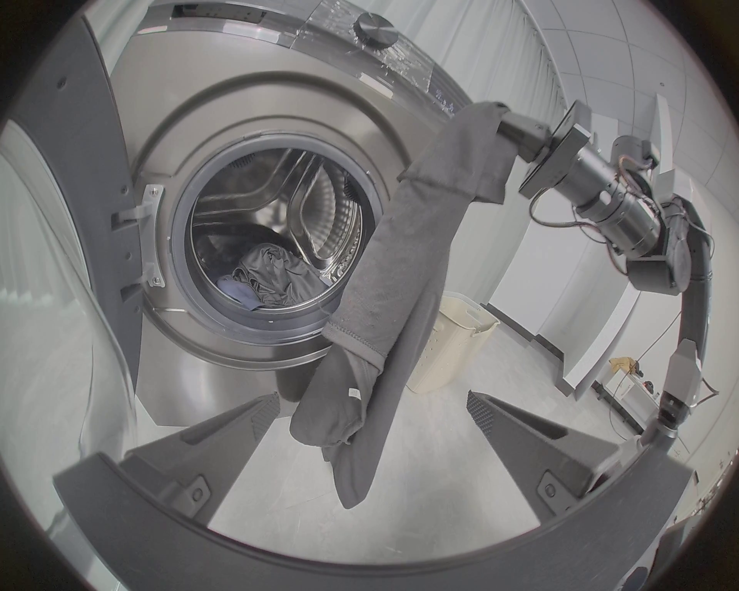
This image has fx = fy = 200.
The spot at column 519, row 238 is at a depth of 189.1 cm.
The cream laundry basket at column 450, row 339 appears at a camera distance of 61.2 cm.
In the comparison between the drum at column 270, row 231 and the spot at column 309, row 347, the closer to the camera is the spot at column 309, row 347.
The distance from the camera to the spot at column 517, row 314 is 203.9 cm.
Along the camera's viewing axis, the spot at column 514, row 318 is 207.2 cm out.
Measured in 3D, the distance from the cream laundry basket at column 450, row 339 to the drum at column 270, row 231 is 62.7 cm.
